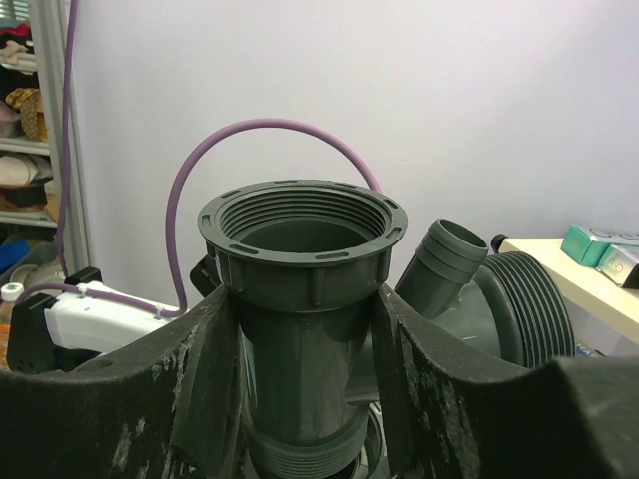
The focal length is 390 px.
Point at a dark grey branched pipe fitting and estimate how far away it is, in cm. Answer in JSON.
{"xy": [314, 329], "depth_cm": 11.7}
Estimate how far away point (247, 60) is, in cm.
53.9
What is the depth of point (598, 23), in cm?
54.1
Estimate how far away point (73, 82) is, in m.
0.539
